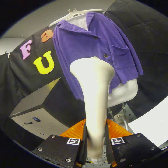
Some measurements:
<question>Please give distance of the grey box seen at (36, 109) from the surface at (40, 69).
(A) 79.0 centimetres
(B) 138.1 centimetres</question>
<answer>(A)</answer>
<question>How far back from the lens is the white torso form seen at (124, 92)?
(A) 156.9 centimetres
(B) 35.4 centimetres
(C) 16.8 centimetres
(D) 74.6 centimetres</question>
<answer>(B)</answer>
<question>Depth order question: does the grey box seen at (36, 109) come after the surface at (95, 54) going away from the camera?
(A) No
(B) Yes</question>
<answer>(A)</answer>
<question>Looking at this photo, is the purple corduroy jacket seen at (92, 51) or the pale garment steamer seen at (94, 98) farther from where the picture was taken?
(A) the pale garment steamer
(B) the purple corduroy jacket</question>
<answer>(B)</answer>
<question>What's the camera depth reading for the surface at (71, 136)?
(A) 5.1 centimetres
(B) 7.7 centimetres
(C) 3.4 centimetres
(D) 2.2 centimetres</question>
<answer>(B)</answer>
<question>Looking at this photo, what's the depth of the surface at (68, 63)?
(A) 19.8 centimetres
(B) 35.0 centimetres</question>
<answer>(B)</answer>
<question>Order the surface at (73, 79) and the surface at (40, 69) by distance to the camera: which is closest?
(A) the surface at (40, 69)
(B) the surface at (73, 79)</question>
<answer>(B)</answer>
